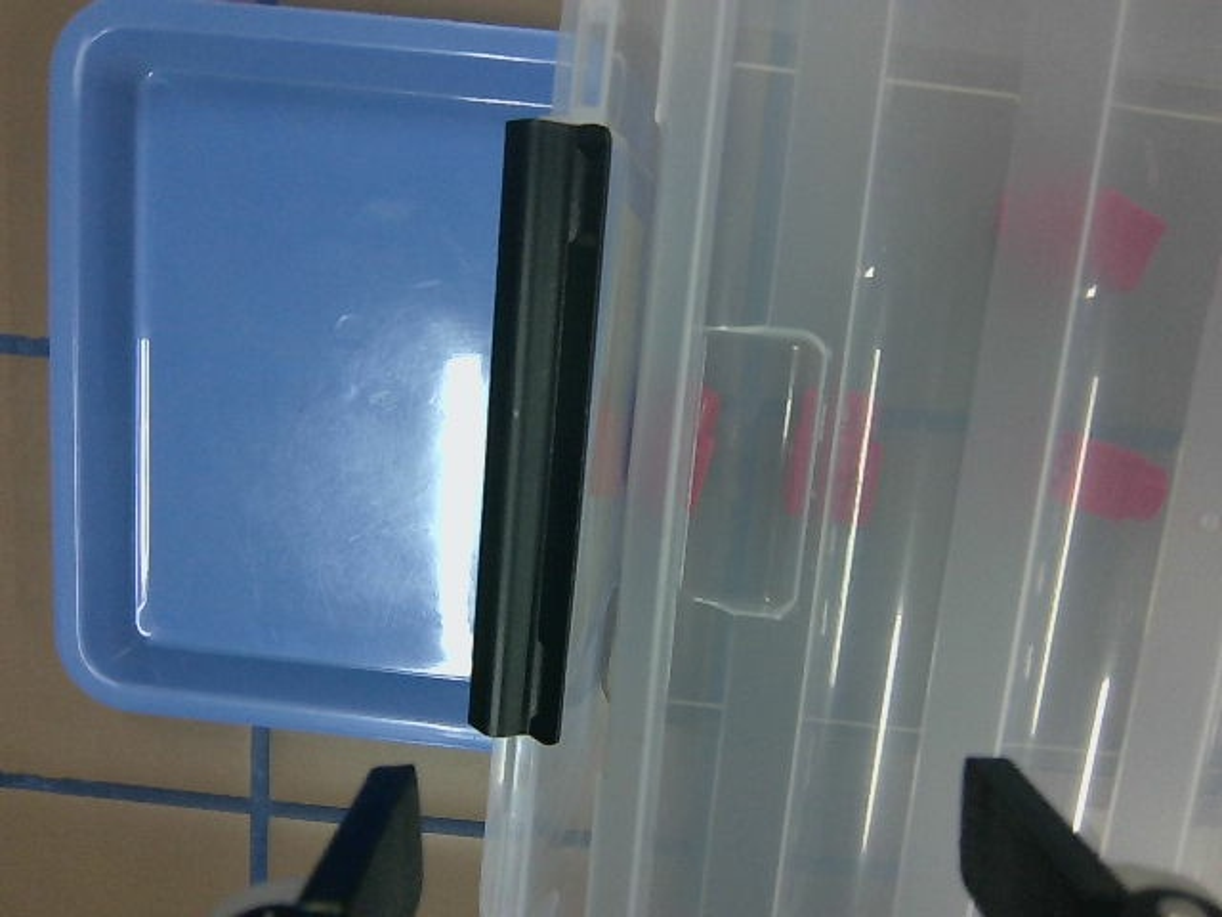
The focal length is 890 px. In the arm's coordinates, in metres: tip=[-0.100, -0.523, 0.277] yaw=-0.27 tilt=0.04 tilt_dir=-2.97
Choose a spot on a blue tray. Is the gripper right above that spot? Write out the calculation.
Blue tray: pixel (277, 176)
Where the gripper would land: (666, 507)
Offset right in the image ≈ -0.179 m
Offset up in the image ≈ 0.160 m
Image right, in the arm's axes = (cos(yaw), sin(yaw)) = (cos(-0.27), sin(-0.27)) = (0.964, -0.267)
Image up, in the arm's axes = (-sin(yaw), cos(yaw)) = (0.267, 0.964)
Move = offset right × image right + offset up × image up = -0.179 × (0.964, -0.267) + 0.160 × (0.267, 0.964) = (-0.130, 0.202) m
New position = tip + move = (-0.100, -0.523) + (-0.130, 0.202) = (-0.230, -0.321) m
Distance to move = √((-0.130)² + 0.202²) = 0.240 m
Lined up (within 0.02 m)? 0.240 ≥ 0.02, so no
